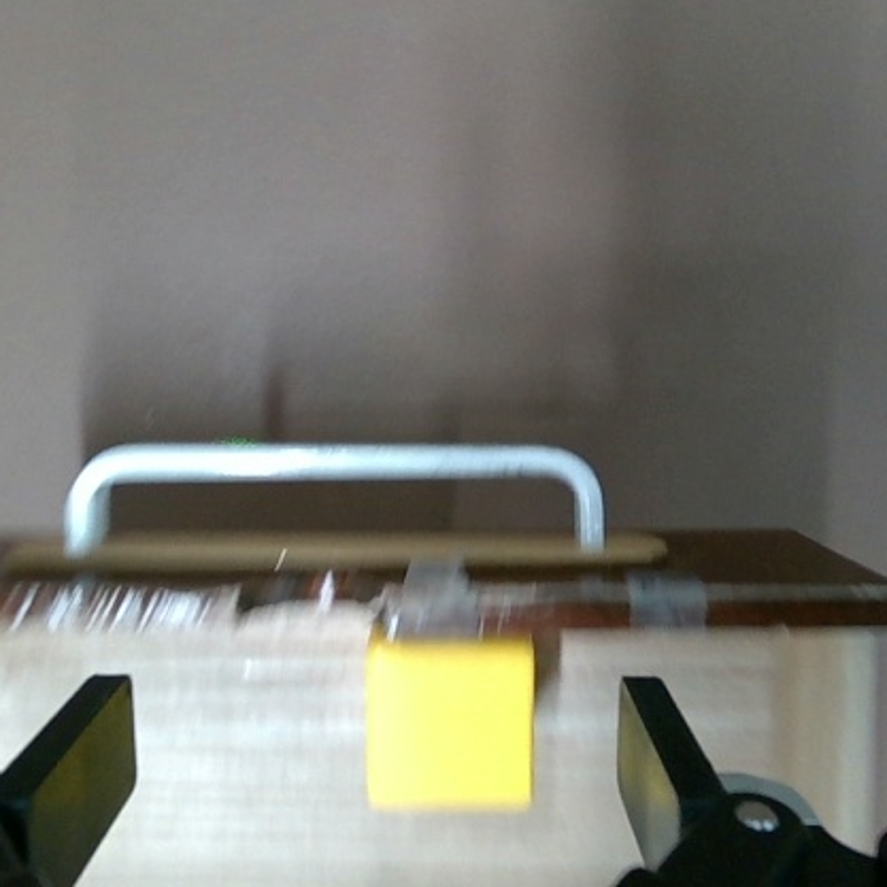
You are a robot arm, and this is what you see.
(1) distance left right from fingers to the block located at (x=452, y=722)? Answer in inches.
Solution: 0.7 in right.
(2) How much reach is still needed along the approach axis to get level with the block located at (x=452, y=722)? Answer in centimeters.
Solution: 10.7 cm.
